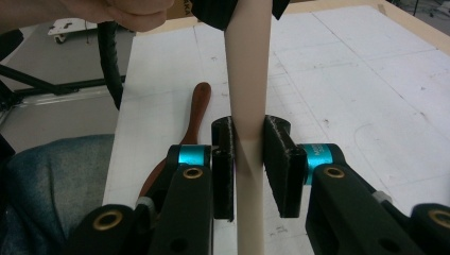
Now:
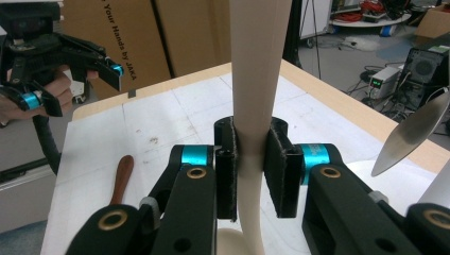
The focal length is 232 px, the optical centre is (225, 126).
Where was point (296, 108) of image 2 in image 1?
[423, 66]
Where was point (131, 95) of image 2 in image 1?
[199, 19]
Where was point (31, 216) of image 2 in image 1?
[81, 130]
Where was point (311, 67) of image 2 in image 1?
hidden
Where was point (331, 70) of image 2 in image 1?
hidden
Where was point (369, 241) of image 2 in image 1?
on the gripper
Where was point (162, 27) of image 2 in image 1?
out of view
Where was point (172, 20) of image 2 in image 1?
out of view
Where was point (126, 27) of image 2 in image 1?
out of view
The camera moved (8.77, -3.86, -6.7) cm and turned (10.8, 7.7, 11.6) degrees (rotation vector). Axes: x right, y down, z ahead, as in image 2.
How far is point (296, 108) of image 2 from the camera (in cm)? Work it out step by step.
In image 1: (423, 66)
Lens distortion: small
With the camera's turn undone = (423, 66) rotated by (-10.8, -7.7, -11.6) degrees = (359, 84)
Parallax in x = 359 - 296 = 63 px
Pixels from centre = 359 - 225 = 134 px
Depth = (focal length * move right - pixels from centre * move ahead) / parallax = (232 * 8.77 - 134 * (-6.7)) / 63 = (2034.64 - (-897.8)) / 63 = 2932.44 / 63 = 46.5 cm
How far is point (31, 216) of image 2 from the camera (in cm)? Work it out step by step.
In image 1: (81, 130)
Lens distortion: small
With the camera's turn undone = (81, 130) rotated by (-10.8, -7.7, -11.6) degrees = (37, 214)
Parallax in x = 37 - 31 = 6 px, too small to triangulate
Depth ~ 112.1 cm
